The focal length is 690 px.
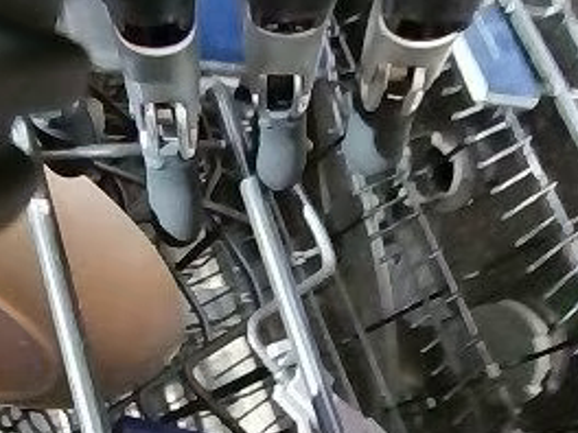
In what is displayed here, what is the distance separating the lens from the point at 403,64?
0.153 metres

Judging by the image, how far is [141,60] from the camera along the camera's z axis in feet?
0.434

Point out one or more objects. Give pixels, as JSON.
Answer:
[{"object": "tan plate", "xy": [84, 296]}]

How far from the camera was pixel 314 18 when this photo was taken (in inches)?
5.55

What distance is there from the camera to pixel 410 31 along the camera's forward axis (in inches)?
5.46

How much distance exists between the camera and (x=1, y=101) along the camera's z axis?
60 mm

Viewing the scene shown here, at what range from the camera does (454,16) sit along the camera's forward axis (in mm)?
132

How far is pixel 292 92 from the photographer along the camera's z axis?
179 millimetres
